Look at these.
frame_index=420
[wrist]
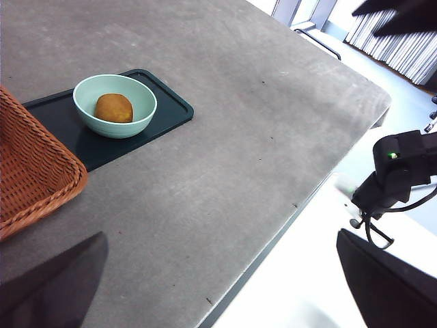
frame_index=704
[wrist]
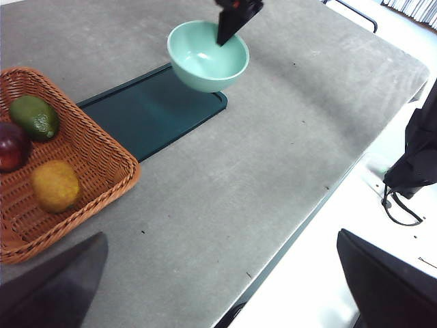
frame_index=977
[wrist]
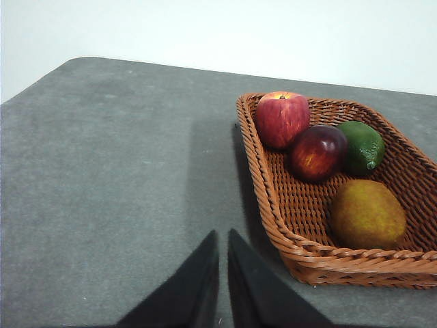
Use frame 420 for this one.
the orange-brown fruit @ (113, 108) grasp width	5 centimeters
